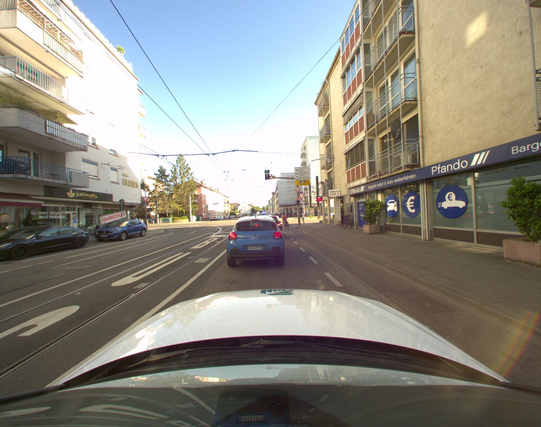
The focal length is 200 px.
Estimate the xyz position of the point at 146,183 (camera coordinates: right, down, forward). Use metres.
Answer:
(-40.45, -8.87, 64.05)

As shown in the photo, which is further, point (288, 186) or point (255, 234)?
point (288, 186)

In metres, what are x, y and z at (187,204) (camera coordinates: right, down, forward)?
(-29.67, -2.62, 69.53)

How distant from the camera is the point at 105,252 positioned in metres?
9.54

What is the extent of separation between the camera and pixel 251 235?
18.7ft

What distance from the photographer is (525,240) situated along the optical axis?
447 cm

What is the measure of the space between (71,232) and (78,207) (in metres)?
7.72

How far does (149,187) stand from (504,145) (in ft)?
251

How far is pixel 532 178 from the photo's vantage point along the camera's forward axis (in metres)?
5.02

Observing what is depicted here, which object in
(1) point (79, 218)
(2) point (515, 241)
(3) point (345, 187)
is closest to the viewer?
(2) point (515, 241)

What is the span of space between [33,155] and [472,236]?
25104mm

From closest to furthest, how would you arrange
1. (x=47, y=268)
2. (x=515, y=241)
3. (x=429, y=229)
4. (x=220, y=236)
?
(x=515, y=241), (x=47, y=268), (x=429, y=229), (x=220, y=236)

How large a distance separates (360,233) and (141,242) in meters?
13.7

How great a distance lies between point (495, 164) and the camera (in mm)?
5643

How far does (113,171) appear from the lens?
2009cm

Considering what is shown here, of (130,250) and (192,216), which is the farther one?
(192,216)

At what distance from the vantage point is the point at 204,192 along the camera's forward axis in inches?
2862

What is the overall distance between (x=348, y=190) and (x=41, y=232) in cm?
1862

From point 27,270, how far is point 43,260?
9.10 feet

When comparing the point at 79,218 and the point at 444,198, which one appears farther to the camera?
the point at 79,218

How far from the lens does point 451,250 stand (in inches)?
244

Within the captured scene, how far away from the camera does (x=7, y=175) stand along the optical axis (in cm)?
1113

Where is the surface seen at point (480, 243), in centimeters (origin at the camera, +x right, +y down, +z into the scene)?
(641, 97, 628)
